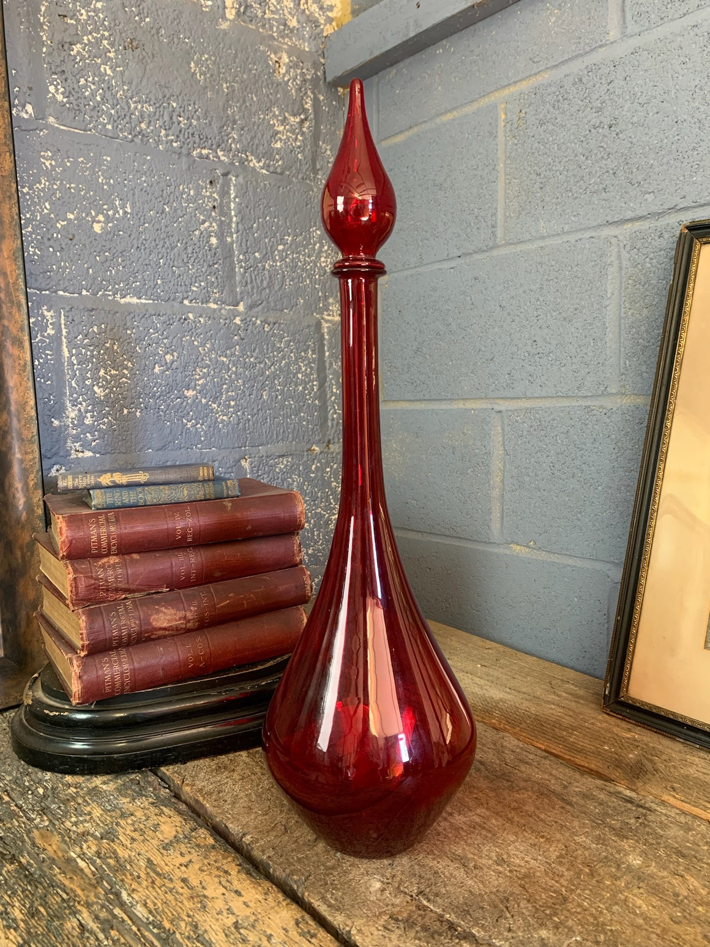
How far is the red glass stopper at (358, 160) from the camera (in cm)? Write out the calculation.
Opposite edges: (359, 79), (359, 256)
True span ≈ 11.8 cm
Apparent span = 256 − 79 = 177 px
Focal length ≈ 640 px
Distance from the camera = focal length × true span ÷ apparent span = 640 × 11.8 ÷ 177 = 42.7 cm
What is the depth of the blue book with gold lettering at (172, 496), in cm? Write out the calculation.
Opposite edges: (85, 500), (240, 488)
True span ≈ 14.9 cm
Apparent span = √((240 − 85)² + (500 − 488)²) = 155 px
Distance from the camera = focal length × true span ÷ apparent span = 640 × 14.9 ÷ 155 = 61.5 cm
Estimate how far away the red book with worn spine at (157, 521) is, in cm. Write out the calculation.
Opposite edges: (50, 528), (304, 507)
True span ≈ 23.9 cm
Apparent span = √((304 − 50)² + (528 − 507)²) = 255 px
Distance from the camera = focal length × true span ÷ apparent span = 640 × 23.9 ÷ 255 = 60.0 cm
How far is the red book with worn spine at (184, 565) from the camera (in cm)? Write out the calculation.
Opposite edges: (40, 562), (300, 563)
True span ≈ 24.4 cm
Apparent span = √((300 − 40)² + (563 − 562)²) = 260 px
Distance from the camera = focal length × true span ÷ apparent span = 640 × 24.4 ÷ 260 = 60.1 cm
